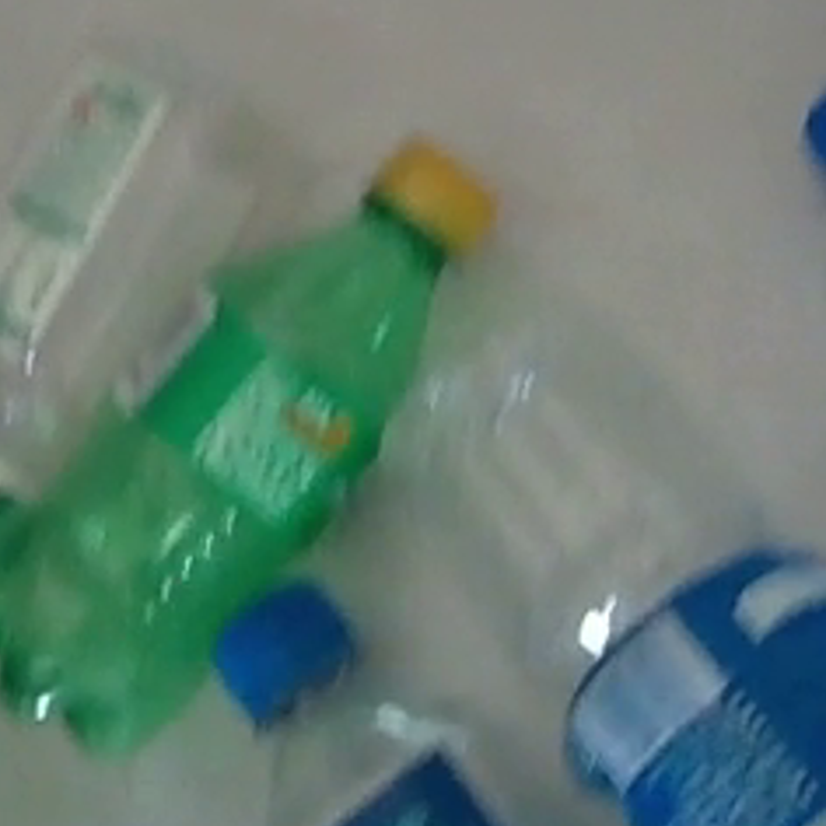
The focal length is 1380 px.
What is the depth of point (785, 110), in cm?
35.1
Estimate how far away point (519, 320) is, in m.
0.352
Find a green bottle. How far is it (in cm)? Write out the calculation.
Location: (99, 593)
Edges: (9, 705), (445, 154)
Apparent span = √((445 − 9)² + (705 − 154)²) = 703 px
Physical span ≈ 15.9 cm
Depth = focal length × physical span / apparent span = 1380 × 15.9 / 703 = 31.2 cm
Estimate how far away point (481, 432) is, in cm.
28.6
